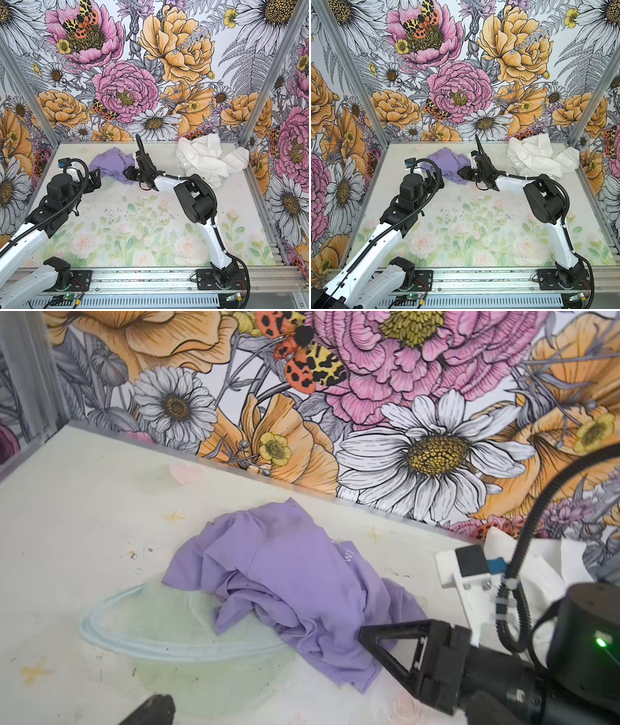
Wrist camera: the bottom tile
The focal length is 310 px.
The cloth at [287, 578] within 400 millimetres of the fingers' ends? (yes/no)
yes
